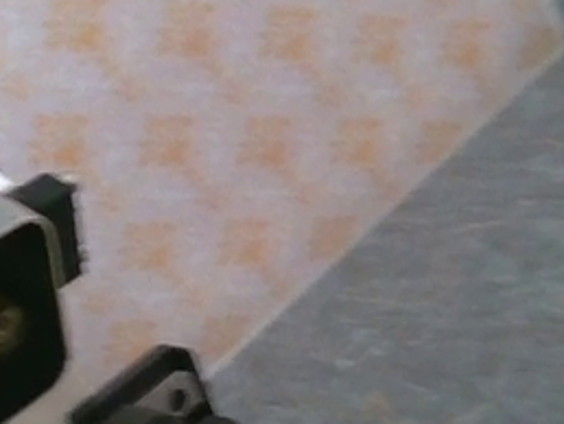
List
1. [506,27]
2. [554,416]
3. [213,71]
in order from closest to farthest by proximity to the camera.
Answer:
[554,416]
[213,71]
[506,27]

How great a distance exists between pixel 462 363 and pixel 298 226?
0.953 ft

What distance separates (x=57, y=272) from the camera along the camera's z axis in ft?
0.499

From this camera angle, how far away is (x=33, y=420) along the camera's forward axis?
0.587ft

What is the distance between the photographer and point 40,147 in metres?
0.706

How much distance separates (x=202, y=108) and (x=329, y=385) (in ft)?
0.909

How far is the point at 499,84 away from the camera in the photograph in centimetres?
89.4

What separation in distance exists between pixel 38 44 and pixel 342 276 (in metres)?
0.313

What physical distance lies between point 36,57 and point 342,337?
1.086ft

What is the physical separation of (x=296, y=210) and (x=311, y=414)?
256mm

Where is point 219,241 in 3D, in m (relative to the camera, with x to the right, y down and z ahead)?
(-0.059, 0.028, 0.795)

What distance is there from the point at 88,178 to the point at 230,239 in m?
0.148

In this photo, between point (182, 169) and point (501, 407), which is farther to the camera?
point (182, 169)

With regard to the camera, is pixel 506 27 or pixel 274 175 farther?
pixel 506 27

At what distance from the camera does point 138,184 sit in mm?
751

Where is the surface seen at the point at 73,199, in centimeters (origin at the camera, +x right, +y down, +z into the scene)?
(-4.1, -0.2, 16.6)

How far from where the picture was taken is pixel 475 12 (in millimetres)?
865

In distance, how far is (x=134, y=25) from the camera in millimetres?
722

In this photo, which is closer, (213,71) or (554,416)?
(554,416)

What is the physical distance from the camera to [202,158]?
2.532ft

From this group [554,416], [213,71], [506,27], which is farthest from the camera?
[506,27]

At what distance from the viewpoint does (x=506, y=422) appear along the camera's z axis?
510 millimetres

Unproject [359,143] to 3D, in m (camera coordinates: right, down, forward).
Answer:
(0.071, -0.063, 0.839)
